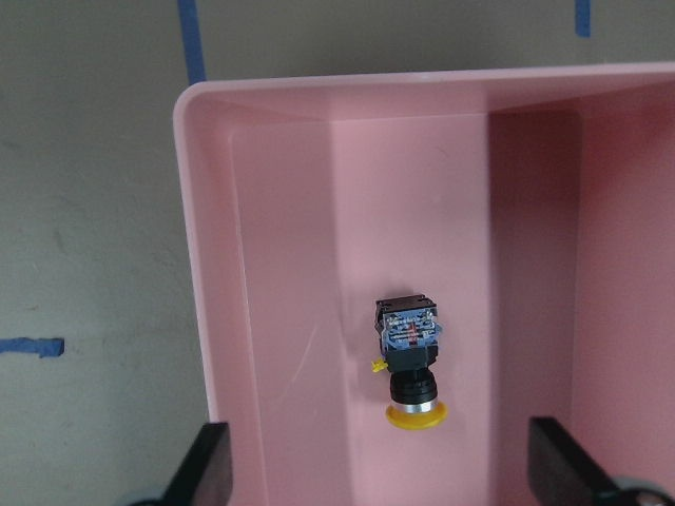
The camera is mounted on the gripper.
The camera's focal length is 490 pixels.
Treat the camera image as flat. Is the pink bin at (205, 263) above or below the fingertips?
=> Above.
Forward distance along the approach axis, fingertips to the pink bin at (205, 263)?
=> Roughly 5.5cm.
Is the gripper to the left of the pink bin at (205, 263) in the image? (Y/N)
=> N
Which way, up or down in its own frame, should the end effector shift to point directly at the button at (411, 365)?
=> Down.
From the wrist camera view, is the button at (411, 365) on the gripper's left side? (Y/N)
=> N
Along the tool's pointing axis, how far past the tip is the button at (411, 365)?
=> 13.1cm.
